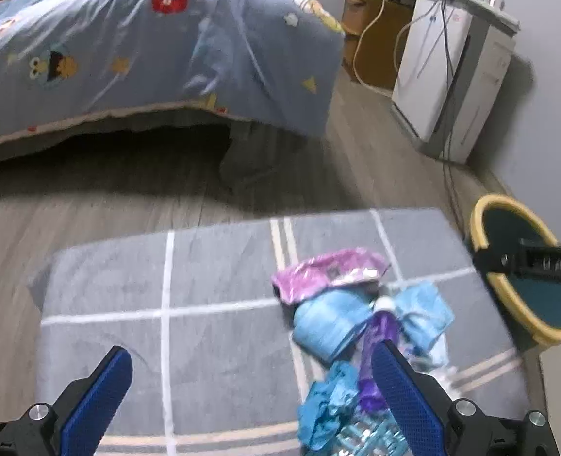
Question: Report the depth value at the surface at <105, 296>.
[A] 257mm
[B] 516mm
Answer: [A]

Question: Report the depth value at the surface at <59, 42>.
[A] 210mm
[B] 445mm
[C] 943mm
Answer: [B]

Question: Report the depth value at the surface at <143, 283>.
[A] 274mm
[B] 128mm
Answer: [A]

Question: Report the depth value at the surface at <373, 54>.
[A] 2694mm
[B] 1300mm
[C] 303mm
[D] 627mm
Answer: [B]

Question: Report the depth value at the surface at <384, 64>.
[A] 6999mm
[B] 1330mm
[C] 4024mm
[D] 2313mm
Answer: [B]

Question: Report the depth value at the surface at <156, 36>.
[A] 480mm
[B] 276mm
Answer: [A]

